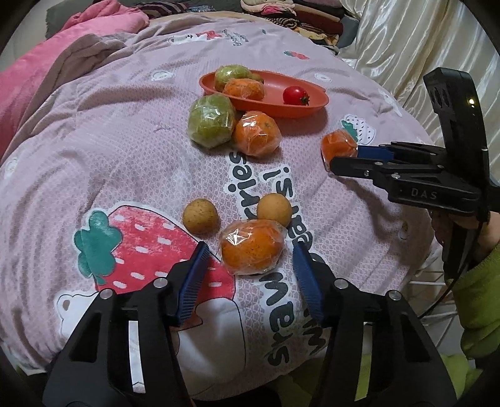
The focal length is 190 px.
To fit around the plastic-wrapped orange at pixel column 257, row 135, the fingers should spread 3.9 centimeters.
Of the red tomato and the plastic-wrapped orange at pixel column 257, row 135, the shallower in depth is the plastic-wrapped orange.
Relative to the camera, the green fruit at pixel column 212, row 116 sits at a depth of 14.4 centimeters.
